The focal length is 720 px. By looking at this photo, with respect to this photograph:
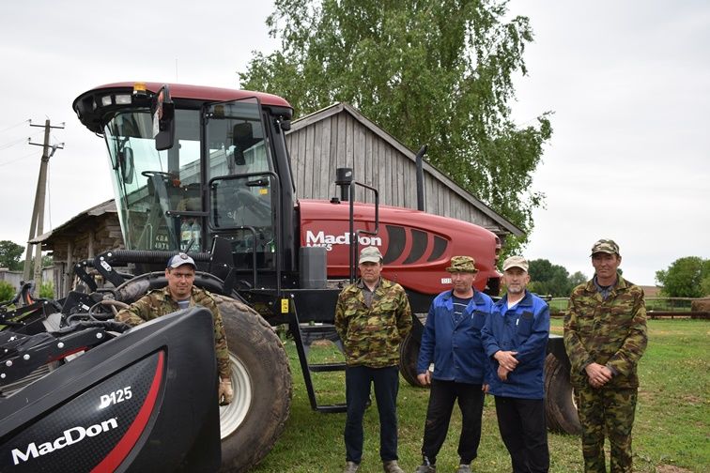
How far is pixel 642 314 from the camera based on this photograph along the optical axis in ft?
15.2

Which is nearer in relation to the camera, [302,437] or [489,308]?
[489,308]

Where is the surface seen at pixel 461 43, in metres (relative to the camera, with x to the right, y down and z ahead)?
(3.68, -6.66, 24.98)

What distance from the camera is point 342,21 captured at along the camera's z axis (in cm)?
2533

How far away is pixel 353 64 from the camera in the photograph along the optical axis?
2372 cm

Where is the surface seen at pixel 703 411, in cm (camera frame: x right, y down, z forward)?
(406, 204, 843)

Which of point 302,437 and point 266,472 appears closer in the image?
point 266,472

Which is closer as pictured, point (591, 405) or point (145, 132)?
point (591, 405)

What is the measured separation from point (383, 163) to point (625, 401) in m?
12.0

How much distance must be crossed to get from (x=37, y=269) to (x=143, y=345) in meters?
22.8

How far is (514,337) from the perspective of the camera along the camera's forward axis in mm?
4895

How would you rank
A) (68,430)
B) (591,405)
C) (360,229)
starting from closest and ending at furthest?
(68,430), (591,405), (360,229)

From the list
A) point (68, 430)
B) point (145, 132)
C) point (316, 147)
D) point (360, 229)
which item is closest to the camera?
point (68, 430)

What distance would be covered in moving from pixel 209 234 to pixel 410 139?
18.6 meters

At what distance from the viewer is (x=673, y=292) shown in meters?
50.1

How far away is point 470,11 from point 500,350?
21.6m

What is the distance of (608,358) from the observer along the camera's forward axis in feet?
15.2

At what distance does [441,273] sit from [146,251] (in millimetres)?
3038

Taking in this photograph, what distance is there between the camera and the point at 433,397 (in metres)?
5.41

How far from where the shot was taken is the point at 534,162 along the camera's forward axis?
25.4m

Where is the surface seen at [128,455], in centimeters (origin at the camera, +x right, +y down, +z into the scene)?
(-104, 101, 333)

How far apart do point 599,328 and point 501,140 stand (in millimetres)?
20203

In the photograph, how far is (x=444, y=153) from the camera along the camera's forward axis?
24.2 metres
